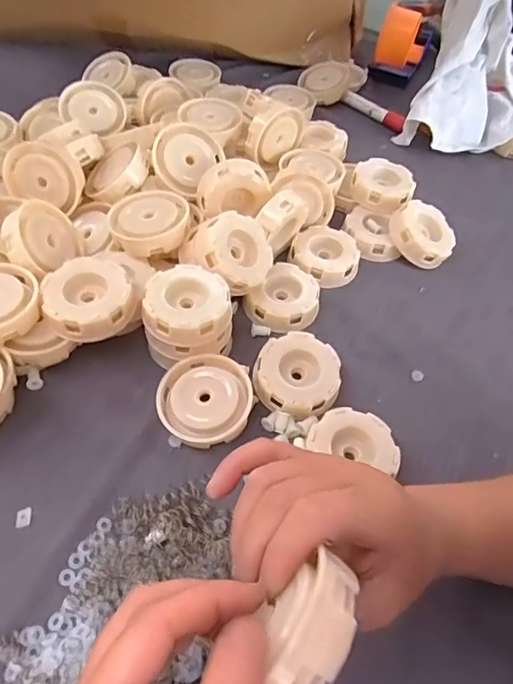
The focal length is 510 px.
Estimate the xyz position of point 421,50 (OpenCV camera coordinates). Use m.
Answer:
(0.250, -0.441, 0.768)

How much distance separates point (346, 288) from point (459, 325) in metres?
0.108

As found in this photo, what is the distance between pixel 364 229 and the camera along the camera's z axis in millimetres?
493

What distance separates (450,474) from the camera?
14.80 inches

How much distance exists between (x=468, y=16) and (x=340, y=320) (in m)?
0.396

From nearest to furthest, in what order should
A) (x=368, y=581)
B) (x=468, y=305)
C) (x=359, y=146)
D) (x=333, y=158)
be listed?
(x=368, y=581)
(x=468, y=305)
(x=333, y=158)
(x=359, y=146)

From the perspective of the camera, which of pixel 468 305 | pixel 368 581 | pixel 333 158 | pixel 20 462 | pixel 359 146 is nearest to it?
pixel 368 581

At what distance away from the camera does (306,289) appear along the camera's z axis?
447 millimetres

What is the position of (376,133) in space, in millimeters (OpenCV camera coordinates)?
(151, -264, 642)

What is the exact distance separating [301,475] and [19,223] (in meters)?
0.295

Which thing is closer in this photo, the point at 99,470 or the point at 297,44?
the point at 99,470

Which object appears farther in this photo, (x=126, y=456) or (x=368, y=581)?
(x=126, y=456)

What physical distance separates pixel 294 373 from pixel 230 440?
78mm

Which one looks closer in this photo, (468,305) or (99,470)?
(99,470)

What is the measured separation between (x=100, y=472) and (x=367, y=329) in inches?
9.82

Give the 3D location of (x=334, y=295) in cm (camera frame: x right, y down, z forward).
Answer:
(7.2, -4.3, 47.1)

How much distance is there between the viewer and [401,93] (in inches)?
28.83

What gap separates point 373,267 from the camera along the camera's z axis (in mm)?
501

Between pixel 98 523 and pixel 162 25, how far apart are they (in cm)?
59.4

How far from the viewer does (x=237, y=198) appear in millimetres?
462

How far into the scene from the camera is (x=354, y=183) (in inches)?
20.78

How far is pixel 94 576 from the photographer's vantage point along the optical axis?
30.5 cm

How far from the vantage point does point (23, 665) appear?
27.4 centimetres
